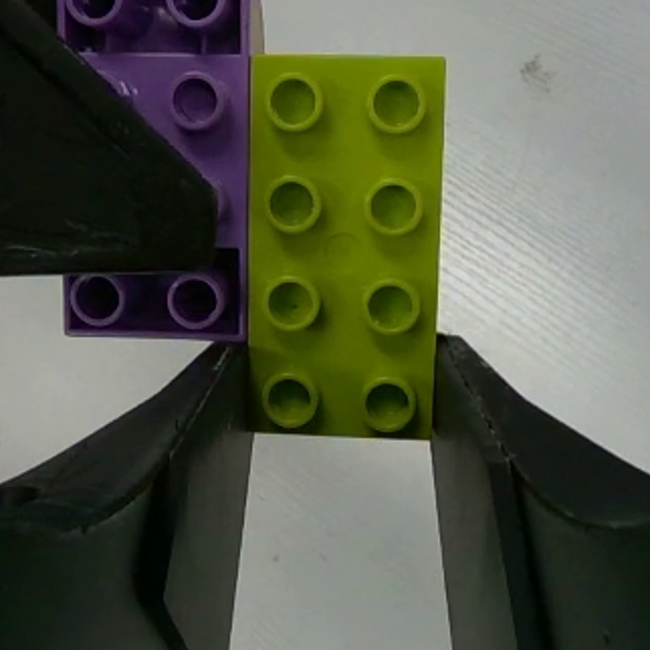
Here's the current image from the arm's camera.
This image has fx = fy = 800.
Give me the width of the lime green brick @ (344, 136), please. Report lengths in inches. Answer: about 1.2 inches
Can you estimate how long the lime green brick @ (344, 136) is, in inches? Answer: about 2.4 inches
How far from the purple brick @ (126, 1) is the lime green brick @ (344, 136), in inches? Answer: about 1.6 inches
